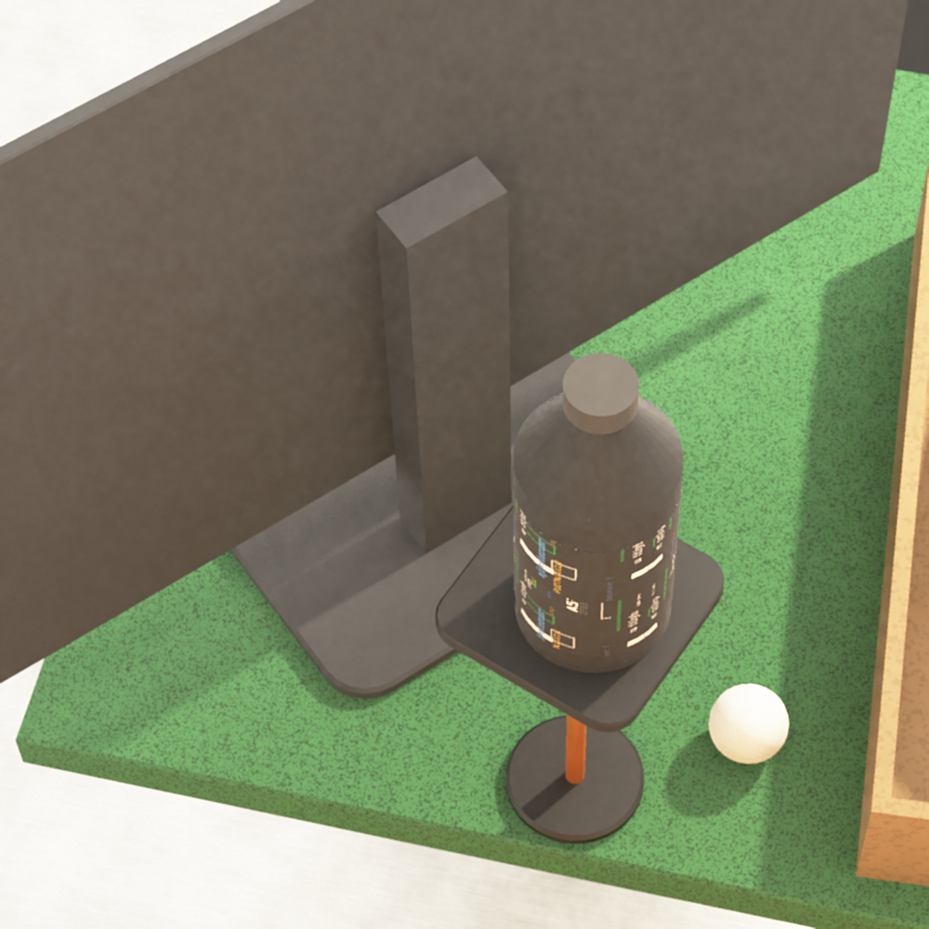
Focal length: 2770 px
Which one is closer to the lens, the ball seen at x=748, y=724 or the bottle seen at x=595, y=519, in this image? bottle
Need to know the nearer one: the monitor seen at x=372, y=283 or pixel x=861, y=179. monitor seen at x=372, y=283
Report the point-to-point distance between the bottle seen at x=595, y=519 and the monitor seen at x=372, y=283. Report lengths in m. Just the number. 0.23
